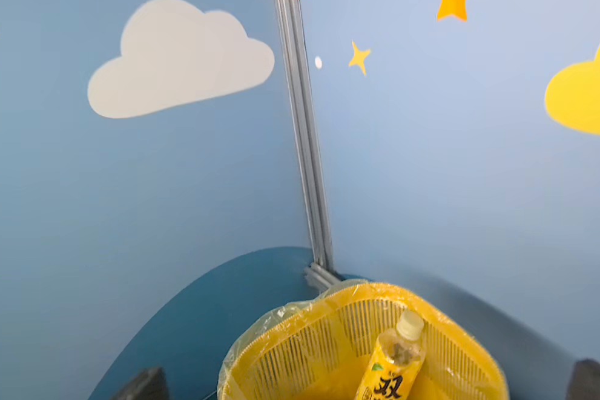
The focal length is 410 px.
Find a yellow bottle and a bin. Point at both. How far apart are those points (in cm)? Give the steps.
Yellow bottle: at (396, 360), depth ~ 48.4 cm
Bin: at (296, 362), depth ~ 49.0 cm
Gap in the image plane ~ 12.0 cm
Depth gap = 49.0 - 48.4 = 0.6 cm
Straight-line distance = sqrt(gap in the image plane**2 + depth gap**2) = sqrt(12.0**2 + 0.6**2) = 12.0 cm
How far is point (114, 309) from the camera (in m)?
0.66
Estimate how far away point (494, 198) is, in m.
0.53
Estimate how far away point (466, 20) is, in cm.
47.8
